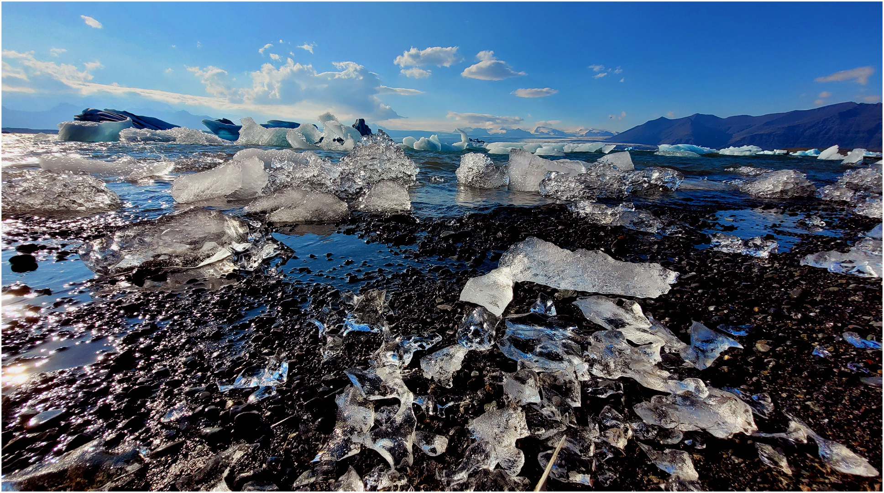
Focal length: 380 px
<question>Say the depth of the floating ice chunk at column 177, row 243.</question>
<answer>About 85.9 centimeters.</answer>
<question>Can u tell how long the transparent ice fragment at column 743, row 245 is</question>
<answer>About 17.1 centimeters.</answer>
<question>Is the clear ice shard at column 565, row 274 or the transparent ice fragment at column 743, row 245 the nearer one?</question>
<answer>The clear ice shard.</answer>
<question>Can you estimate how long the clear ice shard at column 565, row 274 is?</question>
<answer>About 45.2 centimeters.</answer>
